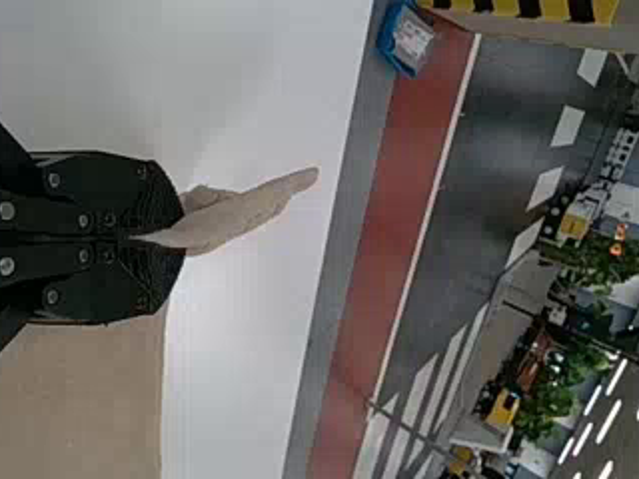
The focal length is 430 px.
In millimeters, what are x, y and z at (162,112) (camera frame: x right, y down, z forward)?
(-108, -88, 300)

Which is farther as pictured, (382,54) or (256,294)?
(382,54)

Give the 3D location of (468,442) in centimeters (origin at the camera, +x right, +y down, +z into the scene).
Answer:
(242.8, 330.8, 696.5)

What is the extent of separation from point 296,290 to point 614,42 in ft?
6.93

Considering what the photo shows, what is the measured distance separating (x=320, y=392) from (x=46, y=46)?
109.57 inches

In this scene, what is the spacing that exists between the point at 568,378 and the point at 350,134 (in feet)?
40.83

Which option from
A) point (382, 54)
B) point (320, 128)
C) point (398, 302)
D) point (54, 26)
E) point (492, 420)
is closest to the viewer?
point (54, 26)

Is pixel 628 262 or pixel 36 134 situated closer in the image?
pixel 36 134

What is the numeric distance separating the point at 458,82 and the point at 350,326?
168.4 centimetres

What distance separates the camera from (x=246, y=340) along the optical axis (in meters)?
0.48

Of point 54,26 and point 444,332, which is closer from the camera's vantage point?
point 54,26

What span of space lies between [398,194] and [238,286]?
224.3 centimetres

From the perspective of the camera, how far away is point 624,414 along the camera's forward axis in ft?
27.12

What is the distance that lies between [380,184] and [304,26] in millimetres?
2042

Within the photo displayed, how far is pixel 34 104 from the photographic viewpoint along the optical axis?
0.24 meters

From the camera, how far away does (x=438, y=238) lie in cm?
351.7

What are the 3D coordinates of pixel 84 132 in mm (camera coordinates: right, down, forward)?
(-144, -66, 267)

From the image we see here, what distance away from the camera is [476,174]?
3.70 m

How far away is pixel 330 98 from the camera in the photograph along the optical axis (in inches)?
16.80

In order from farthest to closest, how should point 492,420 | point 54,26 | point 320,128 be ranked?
point 492,420 > point 320,128 > point 54,26

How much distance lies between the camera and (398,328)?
356.2cm

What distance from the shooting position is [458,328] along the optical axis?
545.0cm

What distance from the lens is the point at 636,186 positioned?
12.48 meters
